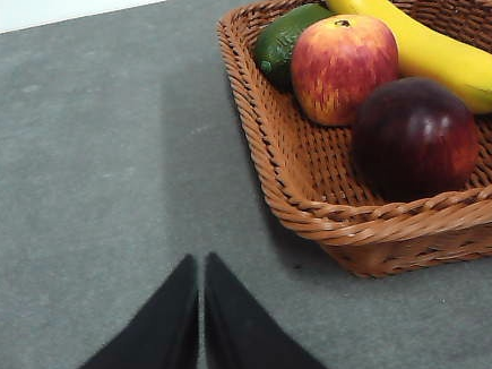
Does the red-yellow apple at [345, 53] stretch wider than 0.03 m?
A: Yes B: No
A
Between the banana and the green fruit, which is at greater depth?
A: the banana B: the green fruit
B
